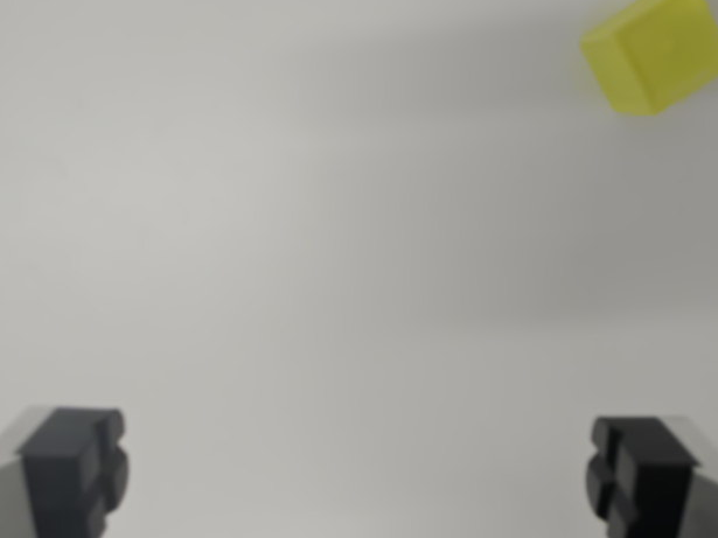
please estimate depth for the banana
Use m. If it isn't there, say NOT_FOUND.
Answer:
NOT_FOUND
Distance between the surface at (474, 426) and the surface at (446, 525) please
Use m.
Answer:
Straight line: 0.090 meters.
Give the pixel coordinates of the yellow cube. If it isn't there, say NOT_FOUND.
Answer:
(659, 51)
